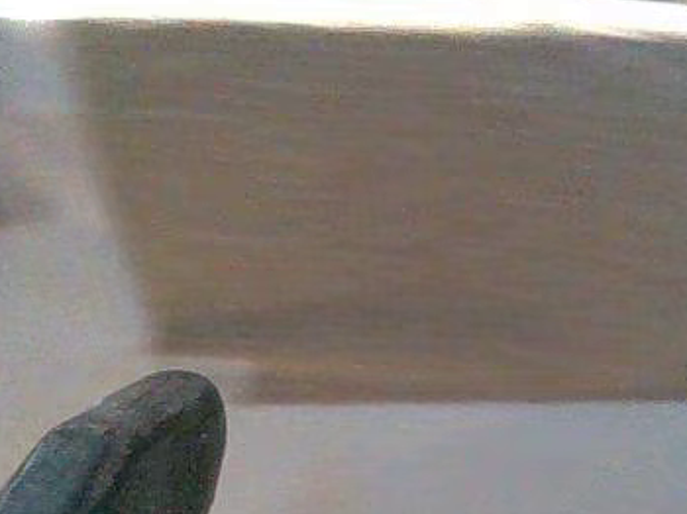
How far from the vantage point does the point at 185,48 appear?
317 mm

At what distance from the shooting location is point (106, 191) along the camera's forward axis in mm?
347

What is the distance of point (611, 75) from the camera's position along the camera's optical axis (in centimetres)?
32.0

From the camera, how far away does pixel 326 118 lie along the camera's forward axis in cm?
32.7

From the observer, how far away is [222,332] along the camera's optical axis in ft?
1.24

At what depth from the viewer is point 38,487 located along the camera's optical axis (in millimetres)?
69

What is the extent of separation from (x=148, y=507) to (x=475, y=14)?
28.0cm

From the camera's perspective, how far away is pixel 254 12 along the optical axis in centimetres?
31.5

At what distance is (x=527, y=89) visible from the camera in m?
0.32

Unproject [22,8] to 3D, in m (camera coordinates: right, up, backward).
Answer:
(-0.119, 0.092, -0.316)

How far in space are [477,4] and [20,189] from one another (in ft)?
0.67

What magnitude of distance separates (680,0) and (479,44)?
4.16 inches

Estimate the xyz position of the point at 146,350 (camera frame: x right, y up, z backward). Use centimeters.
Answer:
(-9.4, -4.5, -38.8)

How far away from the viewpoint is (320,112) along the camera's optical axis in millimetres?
326

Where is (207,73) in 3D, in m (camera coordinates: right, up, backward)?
(-0.052, 0.071, -0.321)
